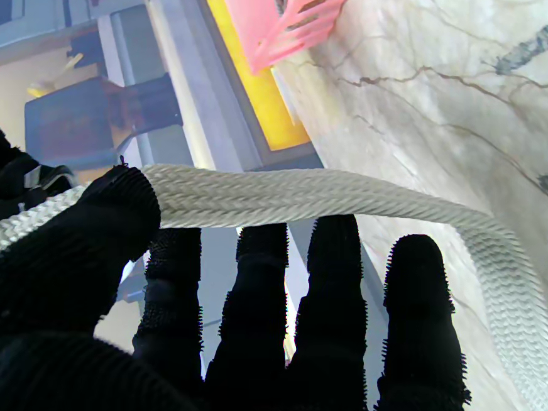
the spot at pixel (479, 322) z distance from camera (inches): 10.3
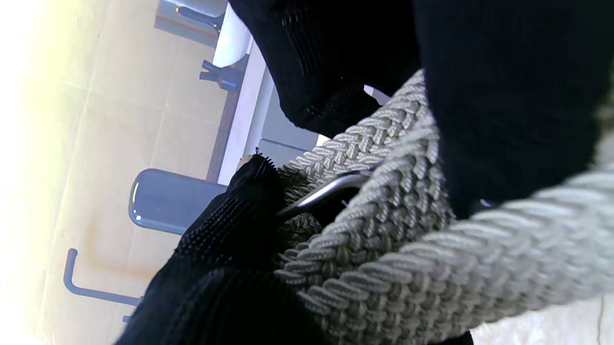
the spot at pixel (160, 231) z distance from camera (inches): 14.8
